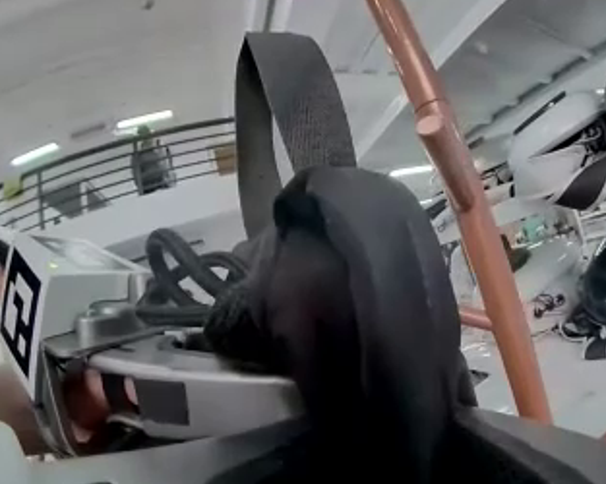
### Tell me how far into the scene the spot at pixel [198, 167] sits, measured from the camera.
4.478 m

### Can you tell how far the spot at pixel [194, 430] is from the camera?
0.112 m

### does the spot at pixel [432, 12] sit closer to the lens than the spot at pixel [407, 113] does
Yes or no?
no

